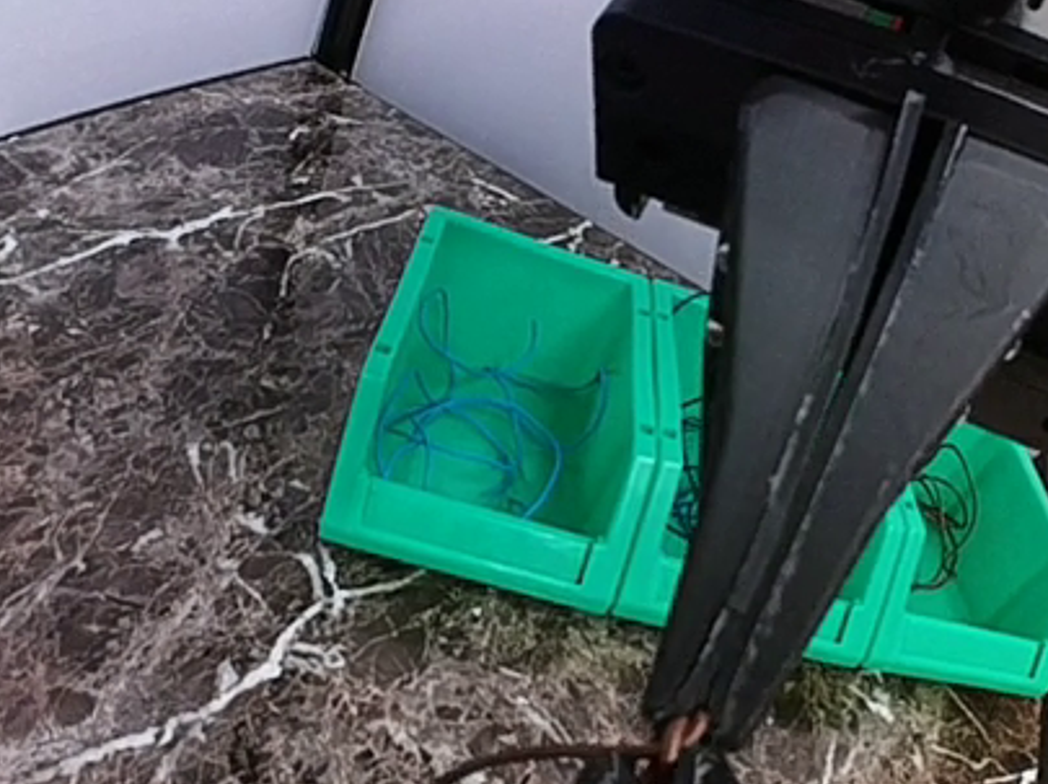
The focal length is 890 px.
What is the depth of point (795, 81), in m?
0.11
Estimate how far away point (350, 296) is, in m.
0.48
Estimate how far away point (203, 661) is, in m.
0.28
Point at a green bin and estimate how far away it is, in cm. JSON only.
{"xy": [511, 469], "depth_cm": 42.1}
